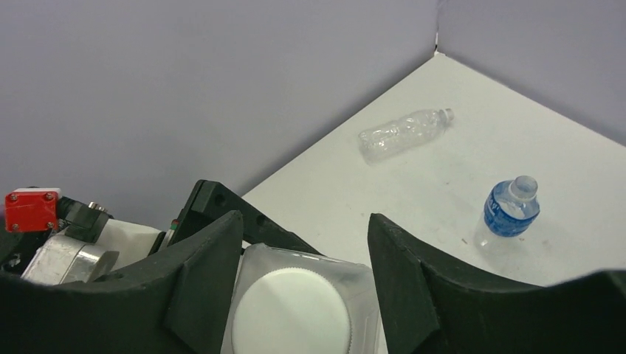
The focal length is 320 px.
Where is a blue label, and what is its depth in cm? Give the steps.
Position in the image: (509, 214)
Endpoints: (488, 196), (523, 231)
Apparent span = sqrt((523 - 488)**2 + (231 - 196)**2) = 49 px
Physical span ~ 6.7 cm
Distance = focal length * physical span / apparent span = 320 * 6.7 / 49 = 43.8 cm
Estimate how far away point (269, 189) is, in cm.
75.4
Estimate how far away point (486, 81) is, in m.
0.76
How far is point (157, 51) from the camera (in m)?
0.47
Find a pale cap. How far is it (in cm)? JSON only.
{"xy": [524, 186], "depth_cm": 39.9}
